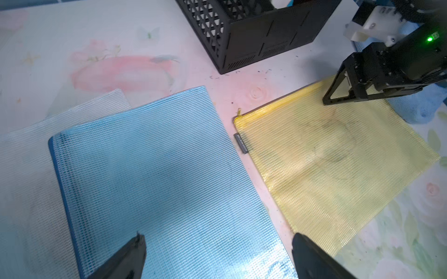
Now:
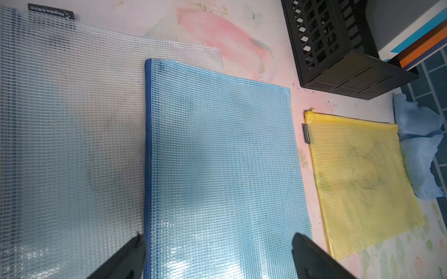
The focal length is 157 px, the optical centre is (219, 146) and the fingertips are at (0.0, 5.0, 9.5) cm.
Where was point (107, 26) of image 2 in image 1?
[11, 128]
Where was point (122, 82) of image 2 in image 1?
[37, 168]
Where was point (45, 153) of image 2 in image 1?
out of view
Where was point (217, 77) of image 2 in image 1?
[122, 117]
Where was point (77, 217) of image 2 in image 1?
out of view
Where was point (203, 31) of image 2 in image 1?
[101, 81]
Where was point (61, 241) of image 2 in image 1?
out of view
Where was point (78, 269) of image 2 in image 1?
out of view
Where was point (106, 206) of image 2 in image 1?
out of view
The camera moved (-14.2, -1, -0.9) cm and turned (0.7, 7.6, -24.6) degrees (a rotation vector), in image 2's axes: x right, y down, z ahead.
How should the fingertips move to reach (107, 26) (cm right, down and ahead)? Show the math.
Match in image 1: (11, 128)
Lens distortion: small
Corrected for the turn = (11, 128) rotated by (-0.7, -7.6, 24.6) degrees = (-23, 19)
Disparity in x = -23 - 107 = -130 px
Pixels from centre = -23 - 219 = -242 px
Depth = (focal length * move right - pixels from centre * move ahead) / disparity = (157 * (-14.2) - (-242) * (-0.9)) / (-130) = (-2229.4 - 217.8) / (-130) = -2447.2 / (-130) = 18.8 cm
Right of the camera ~ -13.4 cm
Down from the camera ~ -13.5 cm
Offset = (right, down, depth) - fingertips = (-13.4, -13.5, 18.8) - (0.0, 5.0, 9.5) = (-13.4, -18.5, 9.3) cm
Between the fingers? no
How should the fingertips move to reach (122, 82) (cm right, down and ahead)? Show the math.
Match in image 1: (37, 168)
Lens distortion: small
Corrected for the turn = (37, 168) rotated by (-0.7, -7.6, 24.6) degrees = (-11, 77)
Disparity in x = -11 - 122 = -133 px
Pixels from centre = -11 - 219 = -230 px
Depth = (focal length * move right - pixels from centre * move ahead) / disparity = (157 * (-14.2) - (-230) * (-0.9)) / (-133) = (-2229.4 - 207) / (-133) = -2436.4 / (-133) = 18.3 cm
Right of the camera ~ -11.4 cm
Down from the camera ~ -7.0 cm
Offset = (right, down, depth) - fingertips = (-11.4, -7.0, 18.3) - (0.0, 5.0, 9.5) = (-11.4, -12.0, 8.8) cm
Between the fingers? no
